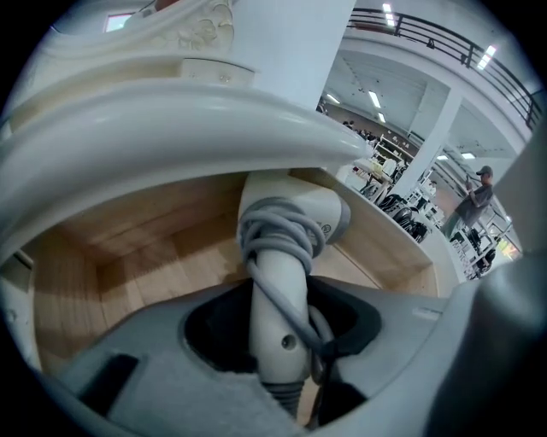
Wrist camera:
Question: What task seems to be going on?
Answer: Putting a hair dryer in a drawer or taking it out

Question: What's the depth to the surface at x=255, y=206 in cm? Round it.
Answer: 11

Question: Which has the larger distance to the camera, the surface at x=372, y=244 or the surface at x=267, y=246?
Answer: surface at x=372, y=244

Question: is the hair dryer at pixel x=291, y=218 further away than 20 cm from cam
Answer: no

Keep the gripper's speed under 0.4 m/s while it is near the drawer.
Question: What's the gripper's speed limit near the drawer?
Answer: The speed limit near the drawer is 0.4 m/s.

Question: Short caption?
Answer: Gripper at a hair dryer in an open drawer

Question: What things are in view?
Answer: Hair dryer, cord, wooden drawer, gripper, person, railing, pillar, ceiling lights

